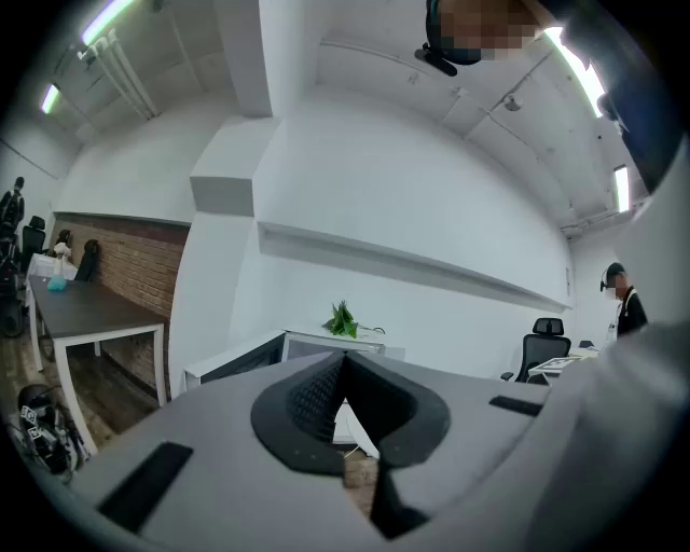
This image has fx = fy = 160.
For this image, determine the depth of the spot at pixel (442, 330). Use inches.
It's 43.5 inches away.
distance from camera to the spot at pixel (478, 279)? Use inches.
I'd say 47.1 inches.
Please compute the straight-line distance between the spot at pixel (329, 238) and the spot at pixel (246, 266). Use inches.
Somewhere around 18.9 inches.
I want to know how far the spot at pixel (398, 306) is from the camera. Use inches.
41.5 inches.
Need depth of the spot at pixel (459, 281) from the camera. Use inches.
Around 46.7 inches.
